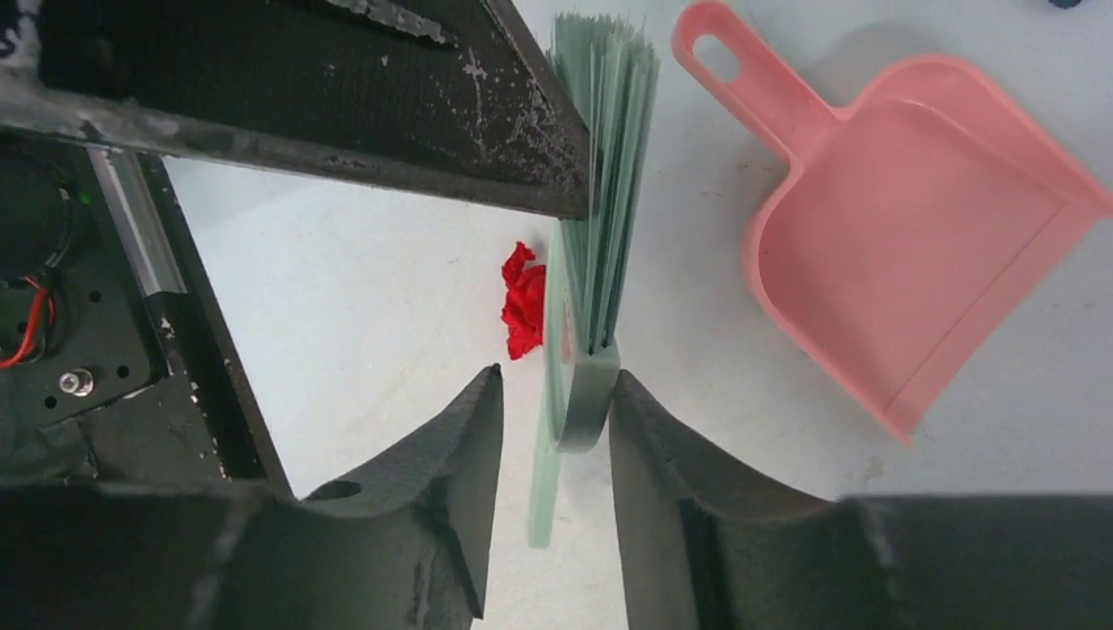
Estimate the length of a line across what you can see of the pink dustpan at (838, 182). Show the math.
Physical span ≈ 13.3 cm
Opposite edges: (747, 280), (955, 59)
Span in the image = sqrt((955 - 747)^2 + (280 - 59)^2) = 303 px
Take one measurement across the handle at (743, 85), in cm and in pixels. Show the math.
Physical span ≈ 2.9 cm
Opposite edges: (724, 106), (775, 53)
Span in the image = sqrt((775 - 724)^2 + (106 - 53)^2) = 74 px
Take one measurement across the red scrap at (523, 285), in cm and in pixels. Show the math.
Physical span ≈ 5.2 cm
Opposite edges: (523, 243), (523, 355)
Span in the image = 355 - 243 = 112 px
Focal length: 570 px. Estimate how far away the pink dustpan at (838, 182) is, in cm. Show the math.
Depth = focal length * physical span / span in the image = 570 * 13.3 / 303 = 25.0 cm
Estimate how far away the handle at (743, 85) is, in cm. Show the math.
Depth = focal length * physical span / span in the image = 570 * 2.9 / 74 = 22.3 cm
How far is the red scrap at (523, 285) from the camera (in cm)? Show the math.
Depth = focal length * physical span / span in the image = 570 * 5.2 / 112 = 26.5 cm
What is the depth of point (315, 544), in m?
0.04
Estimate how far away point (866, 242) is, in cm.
26.7
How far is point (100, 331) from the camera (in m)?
0.28
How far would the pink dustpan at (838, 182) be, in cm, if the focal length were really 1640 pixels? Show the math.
Depth = focal length * physical span / span in the image = 1640 * 13.3 / 303 = 72.0 cm
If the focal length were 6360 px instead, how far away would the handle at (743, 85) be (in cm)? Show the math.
Depth = focal length * physical span / span in the image = 6360 * 2.9 / 74 = 249.2 cm
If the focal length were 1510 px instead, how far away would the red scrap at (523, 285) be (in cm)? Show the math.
Depth = focal length * physical span / span in the image = 1510 * 5.2 / 112 = 70.1 cm
